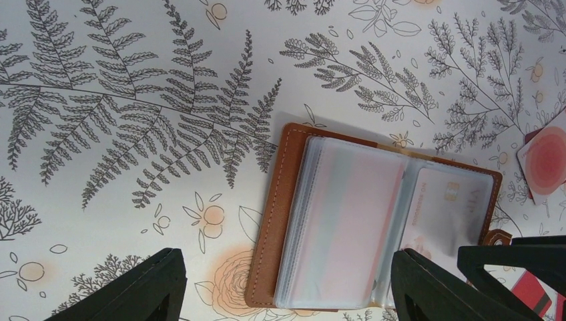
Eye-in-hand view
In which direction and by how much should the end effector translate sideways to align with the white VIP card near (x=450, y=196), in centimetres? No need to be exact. The side offset from the fingertips to the white VIP card near (x=450, y=196) works out to 10 centimetres to the right.
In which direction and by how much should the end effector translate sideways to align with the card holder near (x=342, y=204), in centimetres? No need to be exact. The side offset from the fingertips to the card holder near (x=342, y=204) works out to 3 centimetres to the right.
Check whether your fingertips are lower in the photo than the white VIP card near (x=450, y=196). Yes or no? Yes.
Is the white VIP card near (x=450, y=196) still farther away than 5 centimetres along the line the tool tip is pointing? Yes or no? Yes
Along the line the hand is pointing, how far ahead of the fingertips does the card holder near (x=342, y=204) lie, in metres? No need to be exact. The card holder near (x=342, y=204) lies ahead of the gripper tips, along the gripper axis, by 0.06 metres.
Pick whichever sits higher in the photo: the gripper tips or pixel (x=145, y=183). Pixel (x=145, y=183) is higher in the photo.
